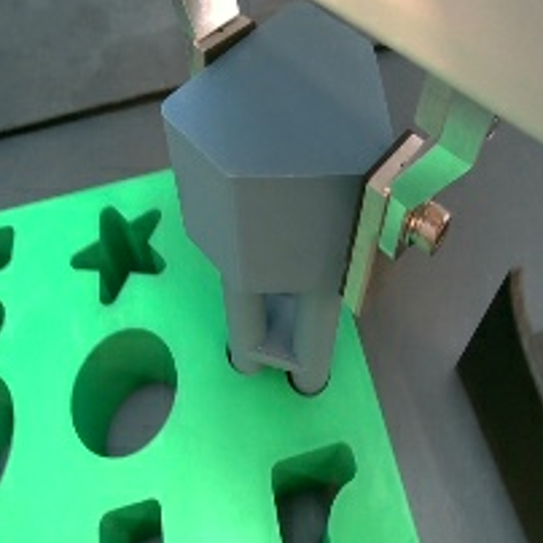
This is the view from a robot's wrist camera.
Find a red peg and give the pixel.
I can't see the red peg here.
distance camera point (x=331, y=170)
11.5cm
Nearer to camera: point (x=133, y=409), or the green block at (x=90, y=466)?
the green block at (x=90, y=466)
